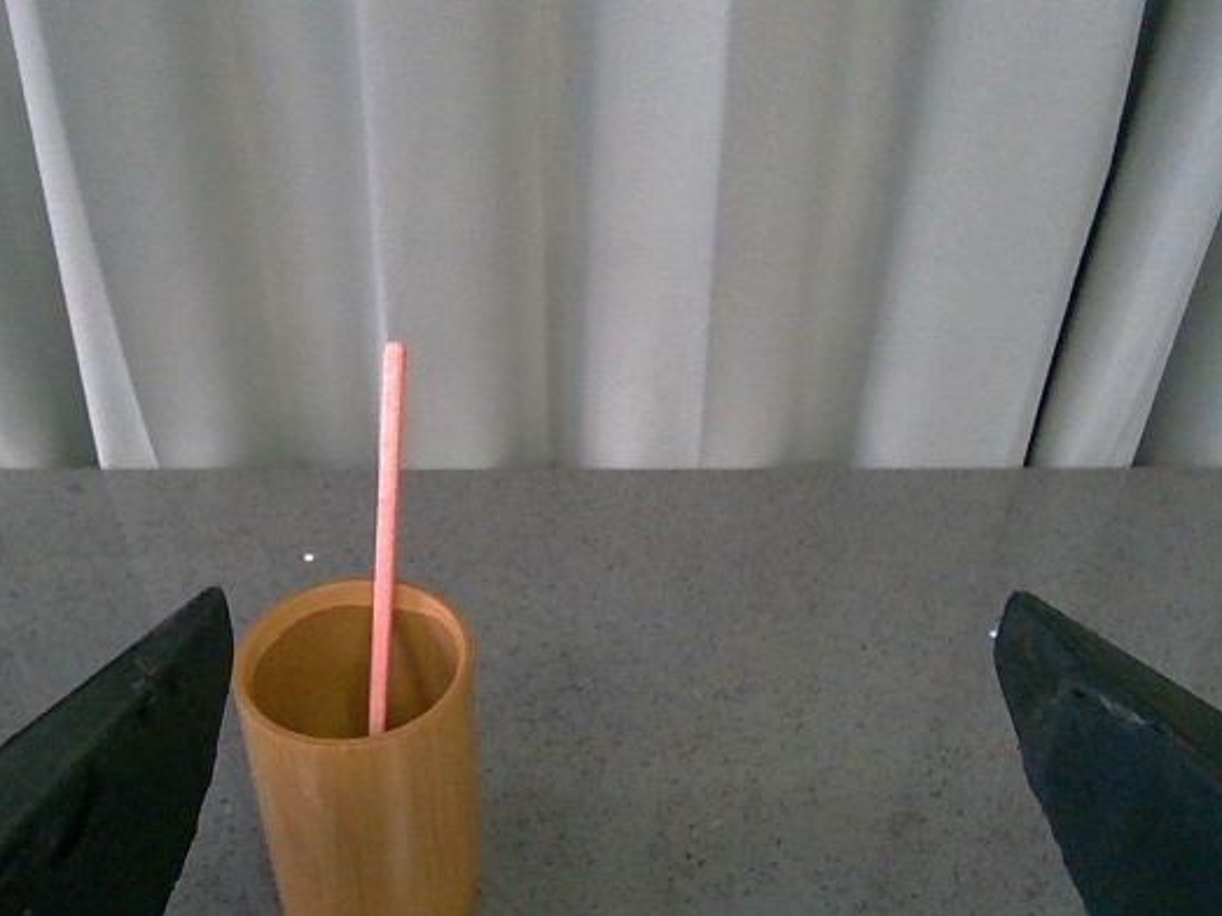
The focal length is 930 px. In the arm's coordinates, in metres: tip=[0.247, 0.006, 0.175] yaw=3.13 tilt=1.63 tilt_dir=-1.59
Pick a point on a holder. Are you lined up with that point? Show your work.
Holder: pixel (360, 802)
Where the gripper would land if lowered vertically: below the image
Offset right in the image ≈ -0.063 m
Offset up in the image ≈ 0.128 m
Image right, in the arm's axes = (cos(yaw), sin(yaw)) = (cos(3.13), sin(3.13)) = (-1.000, 0.012)
Image up, in the arm's axes = (-sin(yaw), cos(yaw)) = (-0.012, -1.000)
Move = offset right × image right + offset up × image up = -0.063 × (-1.000, 0.012) + 0.128 × (-0.012, -1.000) = (0.061, -0.129) m
Goal = tip + move = (0.247, 0.006) + (0.061, -0.129) = (0.308, -0.123) m
Length of the move = √(0.061² + (-0.129)²) = 0.143 m
Lined up (within 0.02 m)? 0.143 ≥ 0.02, so no
